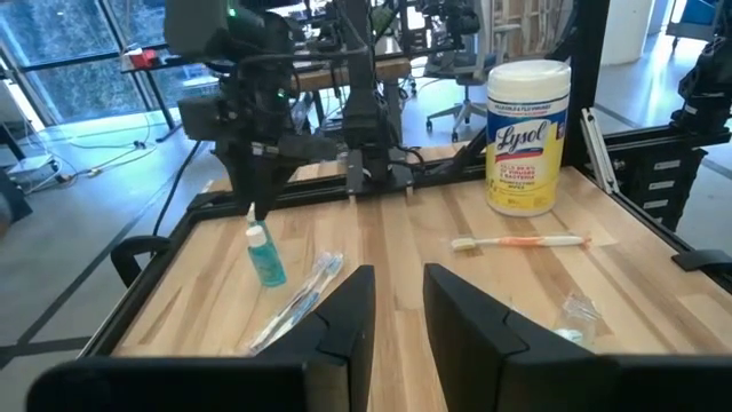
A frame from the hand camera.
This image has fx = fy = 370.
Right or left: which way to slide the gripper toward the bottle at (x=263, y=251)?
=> left
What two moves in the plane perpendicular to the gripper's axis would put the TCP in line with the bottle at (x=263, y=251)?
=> 15.1 cm to the left, 16.5 cm down
